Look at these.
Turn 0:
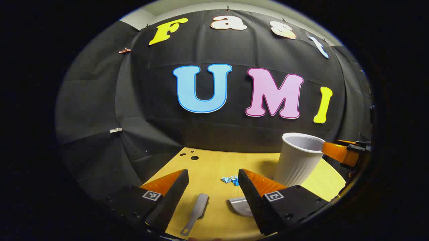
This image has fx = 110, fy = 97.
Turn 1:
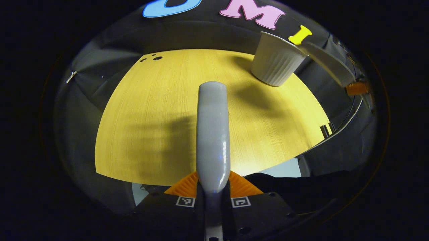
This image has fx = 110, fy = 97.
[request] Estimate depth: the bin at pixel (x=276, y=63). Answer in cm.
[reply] 29.0cm
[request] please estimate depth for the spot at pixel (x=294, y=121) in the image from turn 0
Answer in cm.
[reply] 55.2cm
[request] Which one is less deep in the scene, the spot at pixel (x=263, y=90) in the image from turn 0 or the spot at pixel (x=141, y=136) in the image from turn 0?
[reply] the spot at pixel (x=263, y=90) in the image from turn 0
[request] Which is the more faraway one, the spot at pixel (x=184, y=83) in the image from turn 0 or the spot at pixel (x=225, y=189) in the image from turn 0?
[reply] the spot at pixel (x=184, y=83) in the image from turn 0
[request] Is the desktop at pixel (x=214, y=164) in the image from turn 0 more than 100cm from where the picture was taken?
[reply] no
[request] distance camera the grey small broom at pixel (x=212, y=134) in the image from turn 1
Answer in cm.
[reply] 11.6cm
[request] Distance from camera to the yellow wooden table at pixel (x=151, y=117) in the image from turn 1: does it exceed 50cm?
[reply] no
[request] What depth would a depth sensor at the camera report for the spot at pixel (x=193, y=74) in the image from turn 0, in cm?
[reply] 54.1cm
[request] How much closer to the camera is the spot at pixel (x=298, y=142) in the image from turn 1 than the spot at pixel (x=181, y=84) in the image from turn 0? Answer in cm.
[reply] 29.9cm
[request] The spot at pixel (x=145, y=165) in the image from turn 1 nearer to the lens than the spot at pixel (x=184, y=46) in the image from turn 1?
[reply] yes
